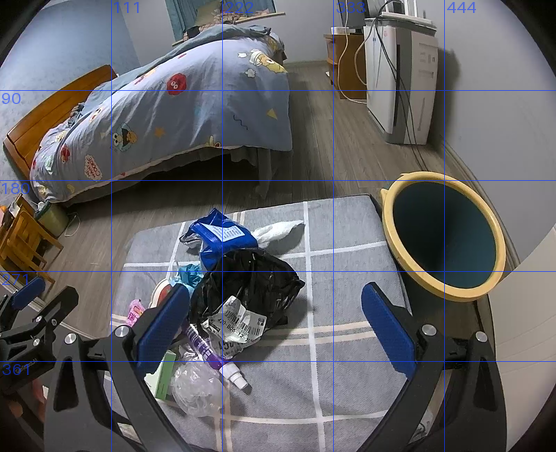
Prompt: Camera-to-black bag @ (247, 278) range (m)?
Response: 0.240 m

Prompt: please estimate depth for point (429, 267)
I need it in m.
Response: 0.455 m

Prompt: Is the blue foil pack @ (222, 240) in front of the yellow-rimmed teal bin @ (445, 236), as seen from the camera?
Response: yes

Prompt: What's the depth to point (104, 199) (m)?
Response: 1.055 m

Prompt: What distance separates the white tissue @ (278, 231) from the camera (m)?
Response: 0.329 m

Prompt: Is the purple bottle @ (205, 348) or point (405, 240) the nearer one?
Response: the purple bottle @ (205, 348)

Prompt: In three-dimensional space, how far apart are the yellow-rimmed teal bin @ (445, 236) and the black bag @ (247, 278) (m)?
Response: 0.463 m

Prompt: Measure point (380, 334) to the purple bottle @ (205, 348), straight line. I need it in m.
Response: 0.230 m

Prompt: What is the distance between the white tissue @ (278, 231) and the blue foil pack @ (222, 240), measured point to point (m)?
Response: 0.092 m

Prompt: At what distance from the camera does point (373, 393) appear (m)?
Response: 0.180 m

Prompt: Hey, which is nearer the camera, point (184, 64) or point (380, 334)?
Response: point (380, 334)

